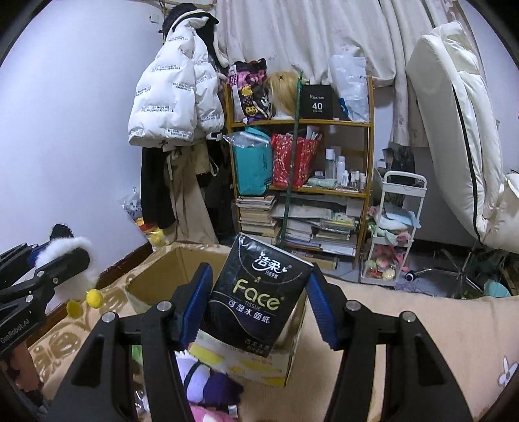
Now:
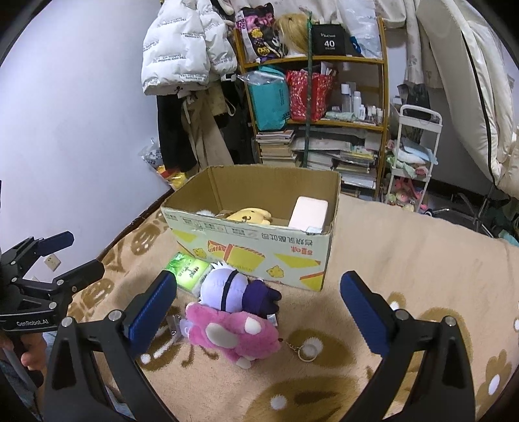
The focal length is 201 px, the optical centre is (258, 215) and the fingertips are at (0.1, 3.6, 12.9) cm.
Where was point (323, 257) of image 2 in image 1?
[284, 368]
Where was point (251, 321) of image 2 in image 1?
[210, 418]
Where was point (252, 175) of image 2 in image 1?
[220, 261]
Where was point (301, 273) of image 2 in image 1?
[262, 374]
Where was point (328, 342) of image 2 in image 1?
out of view
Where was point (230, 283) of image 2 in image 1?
[191, 376]
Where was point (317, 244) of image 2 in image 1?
[276, 359]
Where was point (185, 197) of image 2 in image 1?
[150, 275]
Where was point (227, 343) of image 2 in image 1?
out of view
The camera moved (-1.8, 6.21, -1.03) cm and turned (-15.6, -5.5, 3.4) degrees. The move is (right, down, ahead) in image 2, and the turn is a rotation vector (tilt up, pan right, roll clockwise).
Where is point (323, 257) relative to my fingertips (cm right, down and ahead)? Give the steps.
In image 1: (284, 368)
Lens distortion: too large to triangulate
Depth ≈ 20.8 cm
Right of the camera ≈ 7.1 cm
Down from the camera ≈ 4.6 cm
From the fingertips = (right, down, depth) - fingertips = (7.1, 4.6, 20.8) - (0.1, 3.6, 12.9) = (7.0, 1.0, 7.9) cm
Would closing now pinch that exact spot? no
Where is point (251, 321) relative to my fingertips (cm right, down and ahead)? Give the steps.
In image 1: (210, 418)
Lens distortion: too large to triangulate
Depth ≈ 18.7 cm
Right of the camera ≈ -0.8 cm
Down from the camera ≈ 10.9 cm
From the fingertips = (right, down, depth) - fingertips = (-0.8, 10.9, 18.7) - (0.1, 3.6, 12.9) = (-0.9, 7.3, 5.8) cm
Would closing now pinch that exact spot? no
